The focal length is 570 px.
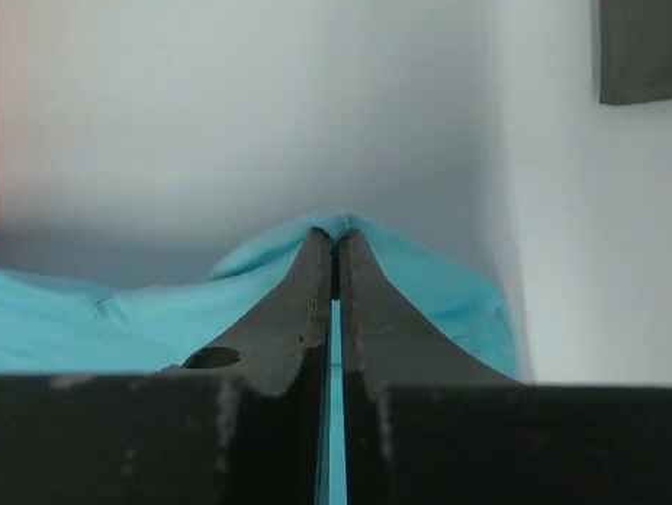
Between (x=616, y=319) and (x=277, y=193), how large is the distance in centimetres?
22.0

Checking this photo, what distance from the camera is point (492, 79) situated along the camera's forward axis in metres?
0.339

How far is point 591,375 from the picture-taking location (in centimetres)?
30.1

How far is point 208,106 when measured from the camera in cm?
39.9

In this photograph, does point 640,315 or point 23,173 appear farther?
point 23,173

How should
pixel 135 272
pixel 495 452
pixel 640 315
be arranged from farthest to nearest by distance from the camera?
1. pixel 135 272
2. pixel 640 315
3. pixel 495 452

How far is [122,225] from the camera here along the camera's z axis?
1.356 feet

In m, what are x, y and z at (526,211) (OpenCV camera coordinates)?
(0.112, -0.024, 0.326)

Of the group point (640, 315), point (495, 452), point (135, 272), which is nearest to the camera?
point (495, 452)

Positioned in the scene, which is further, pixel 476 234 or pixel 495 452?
pixel 476 234

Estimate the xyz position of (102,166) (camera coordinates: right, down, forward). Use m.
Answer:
(-0.183, -0.067, 0.425)

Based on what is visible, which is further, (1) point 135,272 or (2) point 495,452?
(1) point 135,272

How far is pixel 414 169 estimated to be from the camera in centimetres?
34.7

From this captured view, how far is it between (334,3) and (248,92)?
85 millimetres

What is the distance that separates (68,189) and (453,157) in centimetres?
30.0

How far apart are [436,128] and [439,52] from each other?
50mm

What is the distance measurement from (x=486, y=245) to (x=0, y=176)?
0.397 meters

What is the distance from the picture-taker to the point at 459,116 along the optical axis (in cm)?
34.3

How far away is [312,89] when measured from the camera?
37.3 centimetres

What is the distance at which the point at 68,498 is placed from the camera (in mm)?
37

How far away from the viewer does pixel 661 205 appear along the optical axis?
0.991 ft

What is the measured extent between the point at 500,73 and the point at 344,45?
4.13 inches

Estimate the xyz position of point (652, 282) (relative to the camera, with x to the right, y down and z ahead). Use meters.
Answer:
(0.173, 0.017, 0.299)
